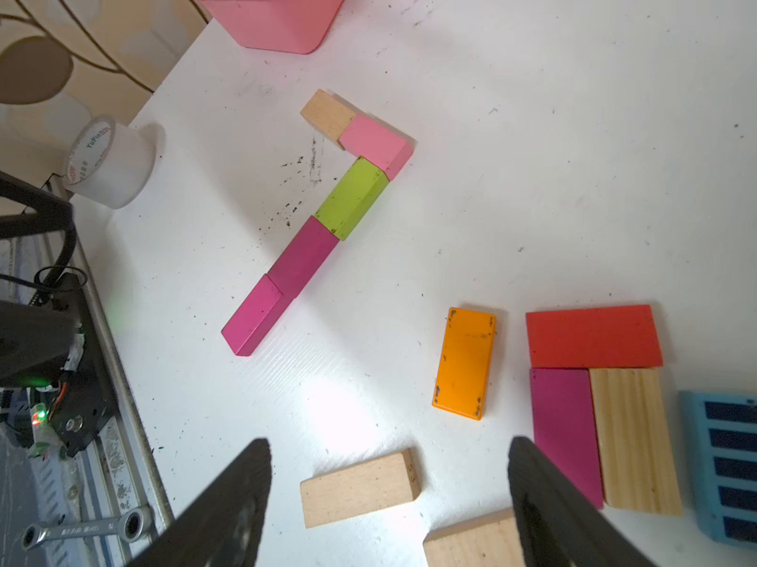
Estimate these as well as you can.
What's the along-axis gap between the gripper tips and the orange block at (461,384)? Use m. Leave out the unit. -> 0.078
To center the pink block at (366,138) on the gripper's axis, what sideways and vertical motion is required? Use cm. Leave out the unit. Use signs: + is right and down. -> (-1.5, -6.8)
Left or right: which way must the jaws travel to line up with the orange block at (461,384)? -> right
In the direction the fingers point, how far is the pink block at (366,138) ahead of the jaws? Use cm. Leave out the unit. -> 21.9
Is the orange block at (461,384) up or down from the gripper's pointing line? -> down
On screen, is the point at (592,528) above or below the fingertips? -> below
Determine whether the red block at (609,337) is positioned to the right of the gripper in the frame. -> yes
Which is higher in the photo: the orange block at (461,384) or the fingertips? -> the orange block at (461,384)
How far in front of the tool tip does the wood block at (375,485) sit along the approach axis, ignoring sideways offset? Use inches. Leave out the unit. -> 2.2
